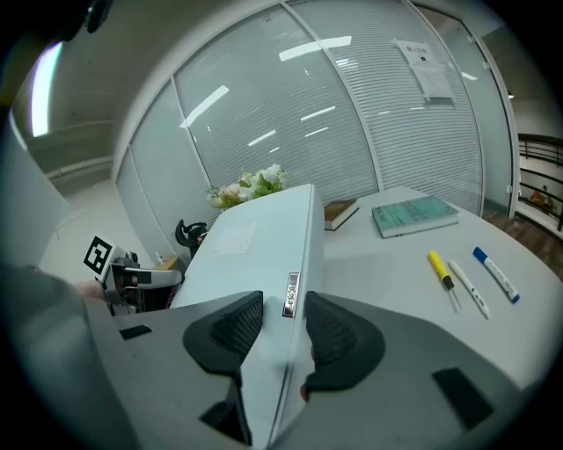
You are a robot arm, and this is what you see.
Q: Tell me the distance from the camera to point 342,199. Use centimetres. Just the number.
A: 79.7
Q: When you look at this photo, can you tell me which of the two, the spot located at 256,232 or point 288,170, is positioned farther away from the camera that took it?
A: point 288,170
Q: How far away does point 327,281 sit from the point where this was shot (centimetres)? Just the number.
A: 29.7
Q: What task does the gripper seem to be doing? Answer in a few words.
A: Handling a pale box-like object
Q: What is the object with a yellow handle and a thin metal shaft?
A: A screwdriver
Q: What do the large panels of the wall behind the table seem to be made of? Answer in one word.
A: Glass
